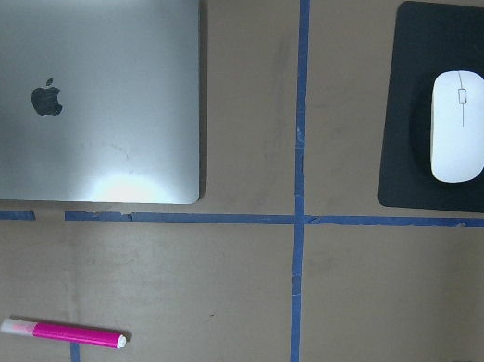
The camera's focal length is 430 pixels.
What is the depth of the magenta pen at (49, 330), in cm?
47.2
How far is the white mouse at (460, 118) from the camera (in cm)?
43.4
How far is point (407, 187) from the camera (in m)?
0.461
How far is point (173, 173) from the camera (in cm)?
44.6
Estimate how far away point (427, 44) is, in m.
0.437
